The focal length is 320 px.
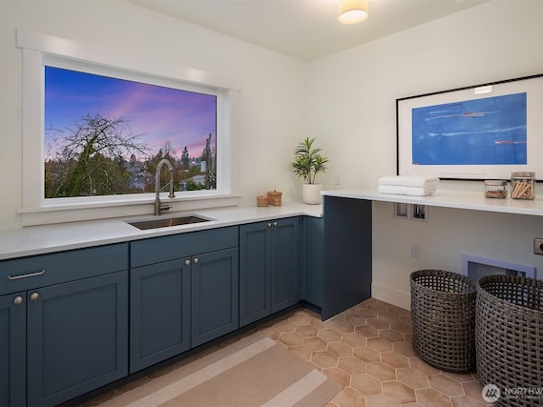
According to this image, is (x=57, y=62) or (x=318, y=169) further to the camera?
(x=318, y=169)

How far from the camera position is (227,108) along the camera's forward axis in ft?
9.43

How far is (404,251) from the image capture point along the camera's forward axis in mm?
2818

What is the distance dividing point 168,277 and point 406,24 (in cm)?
266

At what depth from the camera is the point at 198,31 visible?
2597 mm

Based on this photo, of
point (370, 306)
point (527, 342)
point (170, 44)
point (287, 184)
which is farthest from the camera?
point (287, 184)

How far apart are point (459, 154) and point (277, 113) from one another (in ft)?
5.58

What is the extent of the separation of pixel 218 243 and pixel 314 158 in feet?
5.62

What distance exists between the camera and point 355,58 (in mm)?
3061

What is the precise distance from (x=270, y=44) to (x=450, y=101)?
5.43 ft

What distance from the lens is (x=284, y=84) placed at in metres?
3.32

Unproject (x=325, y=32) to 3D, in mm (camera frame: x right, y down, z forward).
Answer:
(468, -1481, 2744)

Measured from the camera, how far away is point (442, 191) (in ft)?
8.30

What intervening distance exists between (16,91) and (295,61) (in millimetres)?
2520

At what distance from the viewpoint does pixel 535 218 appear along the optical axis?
211cm

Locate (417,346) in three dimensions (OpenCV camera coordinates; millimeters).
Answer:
(969, 952, 2122)

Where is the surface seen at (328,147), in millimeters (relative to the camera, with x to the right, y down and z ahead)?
(599, -594, 3335)

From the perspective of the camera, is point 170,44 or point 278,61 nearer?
point 170,44

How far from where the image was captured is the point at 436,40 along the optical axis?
8.30 feet

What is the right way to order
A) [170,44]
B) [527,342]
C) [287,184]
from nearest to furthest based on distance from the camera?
[527,342], [170,44], [287,184]

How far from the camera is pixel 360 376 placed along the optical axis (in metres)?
1.92

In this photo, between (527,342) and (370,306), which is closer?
(527,342)

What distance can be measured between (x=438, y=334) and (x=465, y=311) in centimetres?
21
